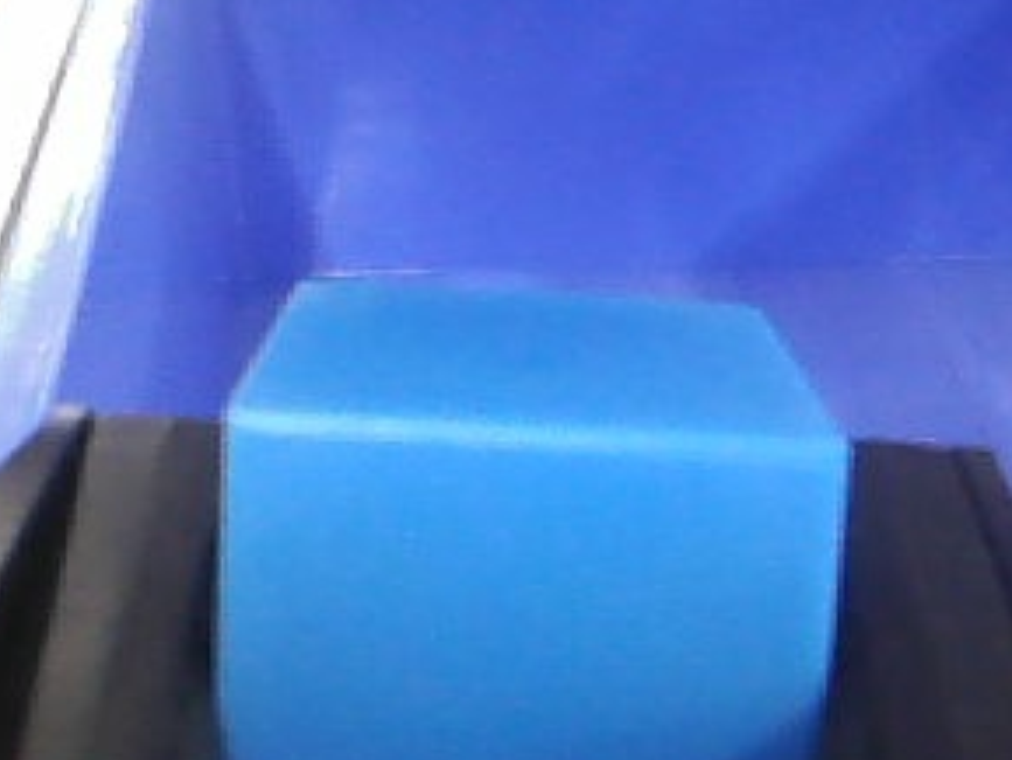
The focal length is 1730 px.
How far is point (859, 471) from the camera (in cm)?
10.5
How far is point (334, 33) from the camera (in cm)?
58.1
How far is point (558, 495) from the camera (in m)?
0.095
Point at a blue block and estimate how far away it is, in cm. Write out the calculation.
Location: (534, 548)
Edge pixels: (222, 626), (827, 657)
Span in pixels = sqrt((827 - 222)^2 + (657 - 626)^2) = 606 px
Real span: about 3.4 cm
Distance = focal length * real span / span in pixels = 1730 * 3.4 / 606 = 9.7 cm
